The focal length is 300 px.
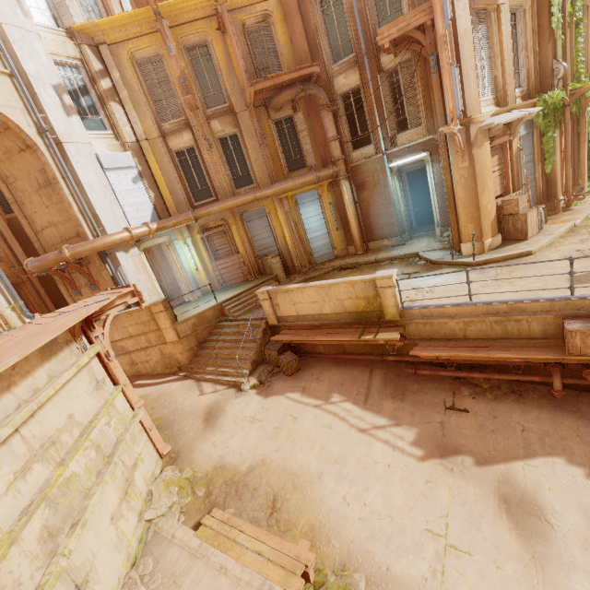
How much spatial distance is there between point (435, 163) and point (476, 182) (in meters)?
3.77

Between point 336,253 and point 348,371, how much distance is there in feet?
27.8

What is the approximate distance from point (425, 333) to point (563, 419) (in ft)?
11.9

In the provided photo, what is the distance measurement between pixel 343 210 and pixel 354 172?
1.97 metres

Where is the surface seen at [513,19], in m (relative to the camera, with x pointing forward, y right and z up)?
(10.95, 8.10, 10.22)

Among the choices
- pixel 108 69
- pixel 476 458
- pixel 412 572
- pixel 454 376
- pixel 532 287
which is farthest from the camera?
pixel 108 69

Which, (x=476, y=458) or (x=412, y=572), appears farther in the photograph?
(x=476, y=458)

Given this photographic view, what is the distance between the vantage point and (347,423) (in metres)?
8.55

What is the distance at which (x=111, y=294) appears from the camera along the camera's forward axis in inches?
328

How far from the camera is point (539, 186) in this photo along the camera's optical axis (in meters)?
12.7

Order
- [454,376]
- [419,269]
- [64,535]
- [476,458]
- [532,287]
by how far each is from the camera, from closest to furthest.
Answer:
[64,535] < [476,458] < [532,287] < [454,376] < [419,269]

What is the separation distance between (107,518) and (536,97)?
62.6 ft

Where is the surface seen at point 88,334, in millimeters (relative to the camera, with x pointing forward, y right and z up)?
(7547, -5271, -1002)

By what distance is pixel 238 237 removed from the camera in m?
15.8

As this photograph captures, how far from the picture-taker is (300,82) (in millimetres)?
13445

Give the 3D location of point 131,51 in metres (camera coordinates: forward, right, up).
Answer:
(13.00, -7.21, 10.75)

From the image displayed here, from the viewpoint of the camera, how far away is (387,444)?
7793 mm

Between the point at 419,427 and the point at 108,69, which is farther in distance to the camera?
the point at 108,69

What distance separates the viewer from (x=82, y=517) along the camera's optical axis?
5.29 meters

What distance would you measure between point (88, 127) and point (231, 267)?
8.52 metres

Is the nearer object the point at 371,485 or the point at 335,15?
the point at 371,485

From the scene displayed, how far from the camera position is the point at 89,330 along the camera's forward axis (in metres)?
7.57

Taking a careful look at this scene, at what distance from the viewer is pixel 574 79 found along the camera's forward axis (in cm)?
1272
